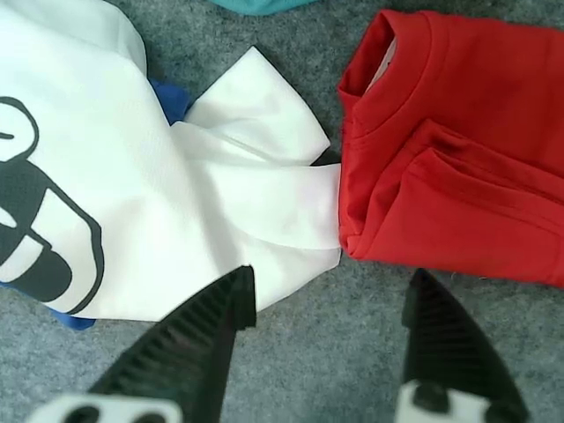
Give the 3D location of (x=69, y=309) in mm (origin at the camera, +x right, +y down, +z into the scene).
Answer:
(-100, 46, 189)

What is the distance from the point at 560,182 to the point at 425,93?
0.10 meters

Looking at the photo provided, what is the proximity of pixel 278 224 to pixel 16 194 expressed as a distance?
11.4cm

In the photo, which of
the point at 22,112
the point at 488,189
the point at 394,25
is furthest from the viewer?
the point at 488,189

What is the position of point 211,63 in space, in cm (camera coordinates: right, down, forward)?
(-3.7, -8.0, 21.2)

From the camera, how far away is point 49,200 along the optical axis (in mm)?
159

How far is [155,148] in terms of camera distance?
0.17 meters

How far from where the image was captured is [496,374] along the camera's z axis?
8.4cm

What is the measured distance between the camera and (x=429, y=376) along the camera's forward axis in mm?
85

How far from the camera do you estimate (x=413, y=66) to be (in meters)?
0.17

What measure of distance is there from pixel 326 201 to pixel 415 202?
1.77 inches

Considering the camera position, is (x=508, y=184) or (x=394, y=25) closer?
(x=394, y=25)

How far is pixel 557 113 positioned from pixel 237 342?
21.9cm

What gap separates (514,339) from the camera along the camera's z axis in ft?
0.82

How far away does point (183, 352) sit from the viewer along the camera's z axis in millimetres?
92

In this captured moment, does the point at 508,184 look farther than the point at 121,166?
Yes

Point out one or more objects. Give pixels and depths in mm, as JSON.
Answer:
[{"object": "white shirt", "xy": [133, 176], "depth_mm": 165}, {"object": "blue shirt", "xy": [172, 96], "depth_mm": 191}]

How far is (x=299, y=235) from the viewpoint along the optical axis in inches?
8.35
